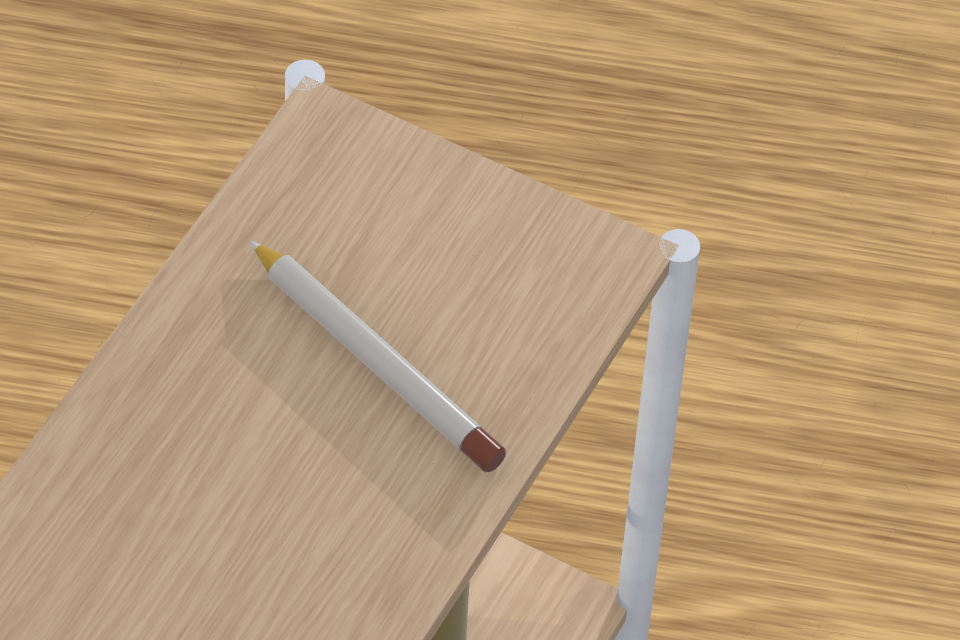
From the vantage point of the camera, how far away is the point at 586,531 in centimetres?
311.0

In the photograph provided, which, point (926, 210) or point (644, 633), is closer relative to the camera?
point (644, 633)

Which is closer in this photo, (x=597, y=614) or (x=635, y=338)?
(x=597, y=614)

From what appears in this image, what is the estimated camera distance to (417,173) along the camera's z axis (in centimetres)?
163.5

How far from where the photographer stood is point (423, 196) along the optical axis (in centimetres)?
162.8

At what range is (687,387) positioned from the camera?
319.5 centimetres

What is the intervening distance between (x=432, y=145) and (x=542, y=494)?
150.3cm

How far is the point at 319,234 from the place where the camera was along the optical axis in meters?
1.614

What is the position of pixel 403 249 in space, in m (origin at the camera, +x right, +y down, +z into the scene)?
(-0.032, -0.030, 1.611)

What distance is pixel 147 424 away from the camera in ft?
5.105

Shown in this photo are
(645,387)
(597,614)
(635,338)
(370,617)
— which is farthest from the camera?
(635,338)

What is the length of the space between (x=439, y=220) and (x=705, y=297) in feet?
5.387

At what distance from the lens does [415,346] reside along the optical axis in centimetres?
158.3

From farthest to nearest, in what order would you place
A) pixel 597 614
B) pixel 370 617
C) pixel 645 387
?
1. pixel 597 614
2. pixel 645 387
3. pixel 370 617

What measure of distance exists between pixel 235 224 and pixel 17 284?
1.643 m

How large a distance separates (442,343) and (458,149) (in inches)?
4.01

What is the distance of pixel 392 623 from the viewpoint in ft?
4.940

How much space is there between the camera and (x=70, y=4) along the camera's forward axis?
3.412m

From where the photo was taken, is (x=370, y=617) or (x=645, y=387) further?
(x=645, y=387)

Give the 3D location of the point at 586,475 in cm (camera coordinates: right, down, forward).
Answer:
(8.7, 12.8, 314.1)

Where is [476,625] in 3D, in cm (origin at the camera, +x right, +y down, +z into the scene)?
(-0.2, 14.7, 183.9)

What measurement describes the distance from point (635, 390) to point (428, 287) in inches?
63.00

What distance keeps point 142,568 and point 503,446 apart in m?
0.156
